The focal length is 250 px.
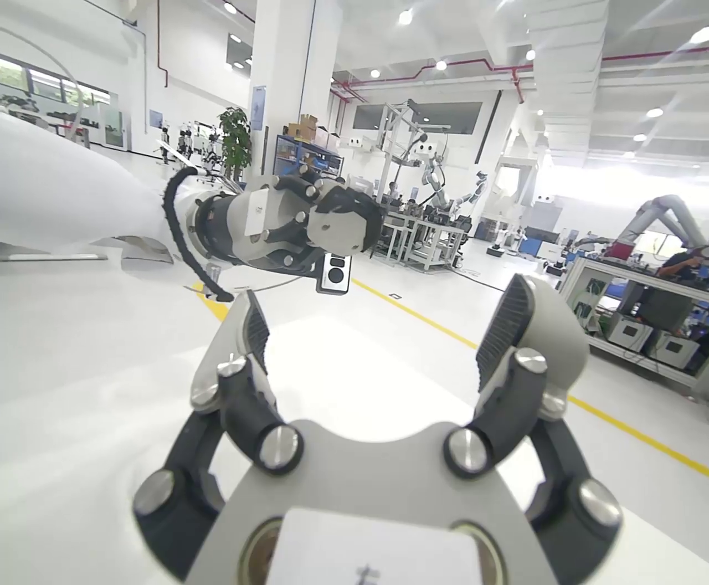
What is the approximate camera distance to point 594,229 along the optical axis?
5.68 m

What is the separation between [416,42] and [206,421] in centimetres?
713.9

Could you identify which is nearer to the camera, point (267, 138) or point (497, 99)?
point (267, 138)

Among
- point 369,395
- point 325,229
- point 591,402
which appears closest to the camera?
point 325,229

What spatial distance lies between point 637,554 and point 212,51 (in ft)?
28.66

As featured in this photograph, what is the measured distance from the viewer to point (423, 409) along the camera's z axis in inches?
16.81

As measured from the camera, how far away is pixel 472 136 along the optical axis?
6.12m

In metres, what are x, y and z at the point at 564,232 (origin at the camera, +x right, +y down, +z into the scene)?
(4.603, -0.984, 5.996)

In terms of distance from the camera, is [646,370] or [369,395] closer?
[369,395]

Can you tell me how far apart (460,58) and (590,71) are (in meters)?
2.67

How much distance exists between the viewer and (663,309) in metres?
2.33

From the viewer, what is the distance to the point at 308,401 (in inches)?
14.88

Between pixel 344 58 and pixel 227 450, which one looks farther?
pixel 344 58

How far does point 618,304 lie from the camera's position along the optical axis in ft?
9.64

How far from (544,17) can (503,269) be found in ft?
13.43

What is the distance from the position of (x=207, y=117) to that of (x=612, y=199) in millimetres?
9874

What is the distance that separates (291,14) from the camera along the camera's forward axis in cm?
406.1

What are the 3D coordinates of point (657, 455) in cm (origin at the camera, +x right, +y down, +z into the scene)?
(159.8, 103.2, 138.7)

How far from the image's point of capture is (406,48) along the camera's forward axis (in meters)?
5.38

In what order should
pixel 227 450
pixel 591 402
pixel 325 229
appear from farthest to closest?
pixel 591 402 → pixel 227 450 → pixel 325 229

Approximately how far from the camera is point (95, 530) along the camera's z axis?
199 mm

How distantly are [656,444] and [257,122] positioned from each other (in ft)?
20.56

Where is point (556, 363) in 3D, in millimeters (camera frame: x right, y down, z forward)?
(54, 27, 73)
